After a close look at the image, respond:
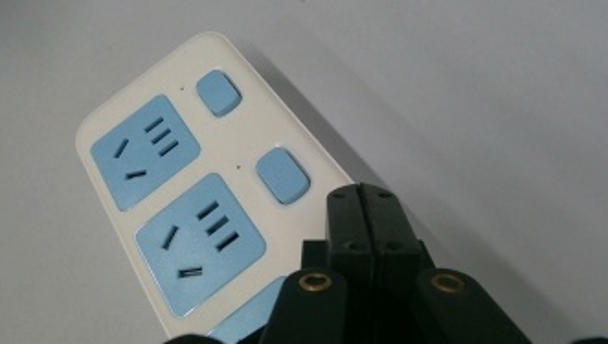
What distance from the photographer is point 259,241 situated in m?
0.117

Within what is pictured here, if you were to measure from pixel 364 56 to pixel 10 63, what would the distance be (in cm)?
20.1

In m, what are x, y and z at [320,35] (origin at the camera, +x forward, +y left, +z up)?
(0.179, -0.008, 0.060)

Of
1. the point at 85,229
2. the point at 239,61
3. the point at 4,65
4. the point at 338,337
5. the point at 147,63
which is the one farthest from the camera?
the point at 4,65

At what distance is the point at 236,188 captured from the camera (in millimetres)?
126

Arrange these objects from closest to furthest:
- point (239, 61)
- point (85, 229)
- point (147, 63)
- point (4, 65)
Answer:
point (239, 61) < point (85, 229) < point (147, 63) < point (4, 65)

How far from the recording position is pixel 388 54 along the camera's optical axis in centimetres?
16.6

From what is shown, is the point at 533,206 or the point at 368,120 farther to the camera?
the point at 368,120

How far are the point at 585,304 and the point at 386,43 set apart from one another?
11.9 centimetres

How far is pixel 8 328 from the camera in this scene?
0.163 meters

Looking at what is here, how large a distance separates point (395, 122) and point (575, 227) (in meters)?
0.070

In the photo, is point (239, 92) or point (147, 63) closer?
point (239, 92)

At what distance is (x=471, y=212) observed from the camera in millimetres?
133

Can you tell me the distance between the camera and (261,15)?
19.4 cm

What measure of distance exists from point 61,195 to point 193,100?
88mm

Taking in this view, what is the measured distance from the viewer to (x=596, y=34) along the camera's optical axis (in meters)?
0.145

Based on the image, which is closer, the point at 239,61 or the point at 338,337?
the point at 338,337

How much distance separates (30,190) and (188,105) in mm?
102

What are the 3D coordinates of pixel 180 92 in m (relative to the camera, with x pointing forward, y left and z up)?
(0.148, 0.045, 0.029)

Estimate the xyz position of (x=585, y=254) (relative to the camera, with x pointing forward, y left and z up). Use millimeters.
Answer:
(118, -87, -25)

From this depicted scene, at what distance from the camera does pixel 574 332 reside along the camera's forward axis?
11.2 cm

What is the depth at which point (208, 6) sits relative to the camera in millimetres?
206

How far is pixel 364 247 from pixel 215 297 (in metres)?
0.058
